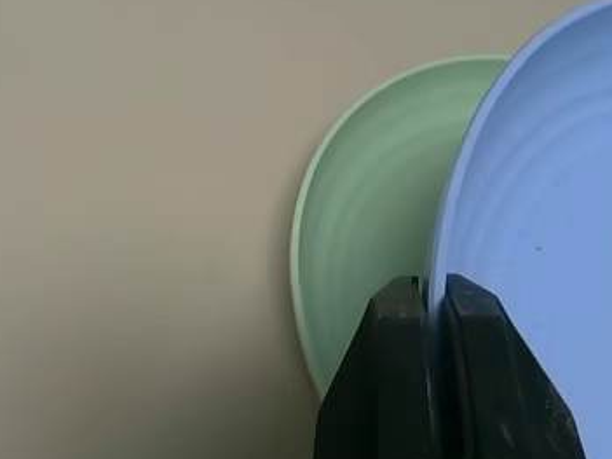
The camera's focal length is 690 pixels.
Tell me: the surface at (457, 105) or the surface at (187, 339), which is nearer the camera? Answer in a sentence. Answer: Of the two, the surface at (457, 105) and the surface at (187, 339), the one nearest the camera is the surface at (187, 339).
How far away from the viewer does the surface at (239, 210) sit in cm? Answer in a sentence. Answer: From the look of it, the surface at (239, 210) is 22.5 centimetres from the camera.
Work out whether the surface at (340, 260) or the surface at (455, 411) is the more distant one. Answer in a sentence. Answer: As for the surface at (340, 260) and the surface at (455, 411), the farther away is the surface at (340, 260).
Is the surface at (445, 37) further away from the camera than the surface at (100, 143)? Answer: yes
Could you work out the distance between the surface at (100, 143) and the surface at (455, 411) in cm? Answer in a sentence. Answer: The distance of the surface at (100, 143) from the surface at (455, 411) is about 17.4 centimetres.
